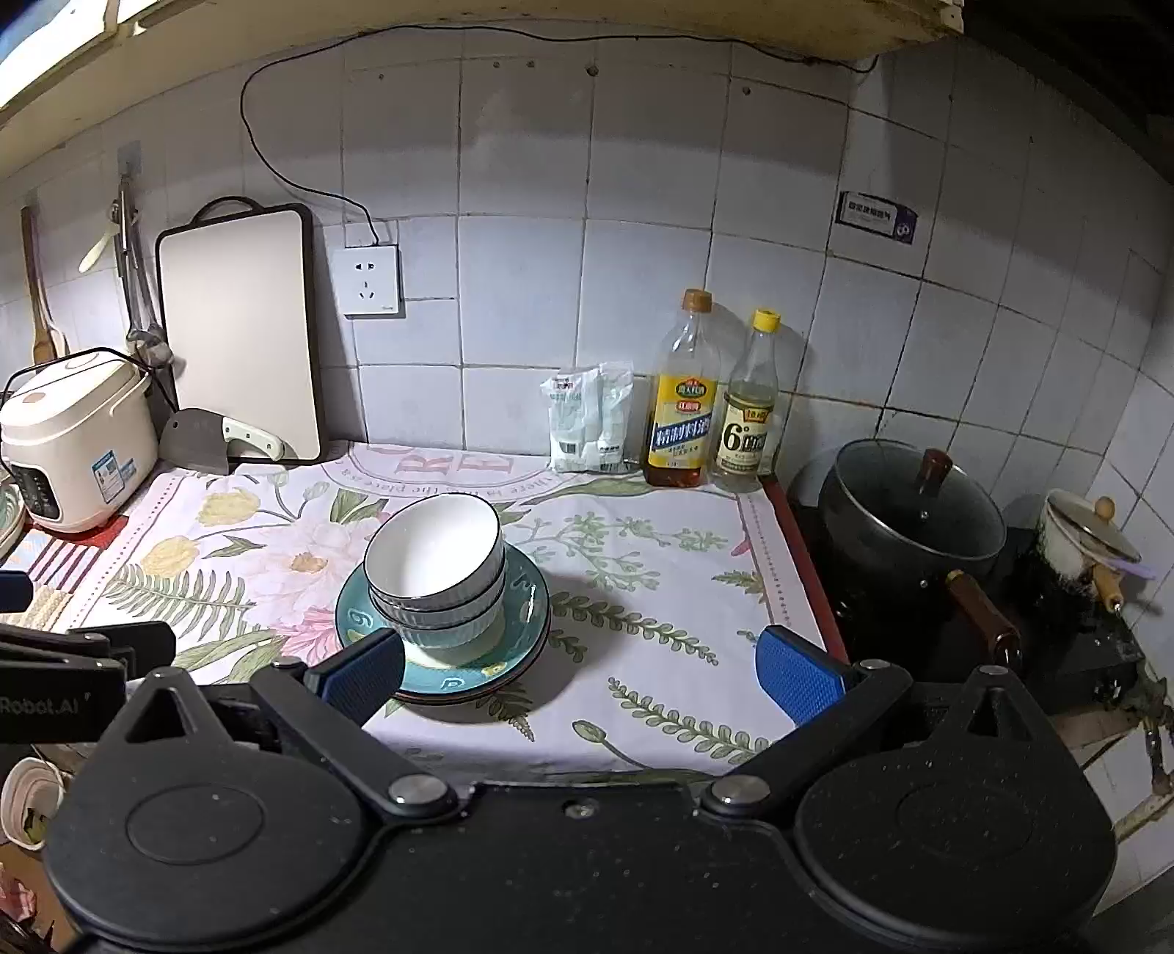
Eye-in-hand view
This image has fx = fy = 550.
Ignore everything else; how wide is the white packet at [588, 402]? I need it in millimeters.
Roughly 104 mm.
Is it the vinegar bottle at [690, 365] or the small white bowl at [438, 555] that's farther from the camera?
The vinegar bottle.
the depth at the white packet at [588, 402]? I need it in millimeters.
Roughly 698 mm.
